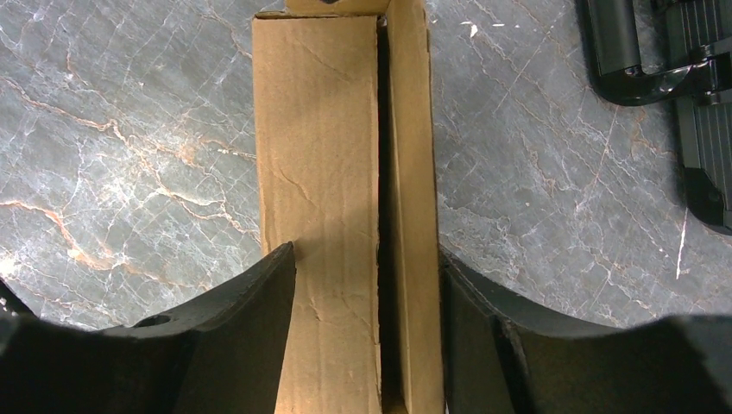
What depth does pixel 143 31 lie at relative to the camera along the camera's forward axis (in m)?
0.218

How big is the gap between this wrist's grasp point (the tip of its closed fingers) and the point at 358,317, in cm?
3.0

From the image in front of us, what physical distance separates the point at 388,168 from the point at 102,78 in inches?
7.34

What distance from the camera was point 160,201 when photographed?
0.756 feet

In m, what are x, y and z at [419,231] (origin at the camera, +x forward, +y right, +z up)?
(0.136, 0.020, -0.009)

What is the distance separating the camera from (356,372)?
159mm

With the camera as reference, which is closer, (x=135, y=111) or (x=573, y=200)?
(x=135, y=111)

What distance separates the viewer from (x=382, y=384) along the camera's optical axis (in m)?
0.172

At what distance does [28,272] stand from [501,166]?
1.011 ft

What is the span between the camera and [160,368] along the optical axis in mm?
52

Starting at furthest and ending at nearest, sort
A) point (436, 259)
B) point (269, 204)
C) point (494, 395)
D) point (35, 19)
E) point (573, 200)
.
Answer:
point (573, 200) > point (35, 19) > point (269, 204) > point (436, 259) > point (494, 395)

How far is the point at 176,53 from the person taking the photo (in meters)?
0.222

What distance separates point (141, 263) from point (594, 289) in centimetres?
31.4

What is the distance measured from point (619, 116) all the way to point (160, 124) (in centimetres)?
30.6

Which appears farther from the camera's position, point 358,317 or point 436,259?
point 358,317

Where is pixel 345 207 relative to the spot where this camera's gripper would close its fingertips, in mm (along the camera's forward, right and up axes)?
(1, -6, 17)

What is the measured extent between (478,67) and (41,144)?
0.273 m

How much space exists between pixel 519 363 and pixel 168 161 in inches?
8.99

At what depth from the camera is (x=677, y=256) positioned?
0.280 meters

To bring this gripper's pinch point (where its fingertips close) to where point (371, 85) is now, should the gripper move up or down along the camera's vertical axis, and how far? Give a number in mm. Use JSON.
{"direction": "up", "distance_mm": 64}

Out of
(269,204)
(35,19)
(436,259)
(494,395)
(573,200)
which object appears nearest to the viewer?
(494,395)

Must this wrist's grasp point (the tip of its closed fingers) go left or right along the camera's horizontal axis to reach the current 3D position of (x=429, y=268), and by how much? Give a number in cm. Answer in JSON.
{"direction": "right", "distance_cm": 2.4}

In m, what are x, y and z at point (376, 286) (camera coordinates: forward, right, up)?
(0.154, 0.005, -0.032)

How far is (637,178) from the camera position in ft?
0.879

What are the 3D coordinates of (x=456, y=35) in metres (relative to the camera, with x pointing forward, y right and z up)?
(0.241, 0.060, 0.112)

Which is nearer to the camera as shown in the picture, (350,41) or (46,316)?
(350,41)

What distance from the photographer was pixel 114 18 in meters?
0.216
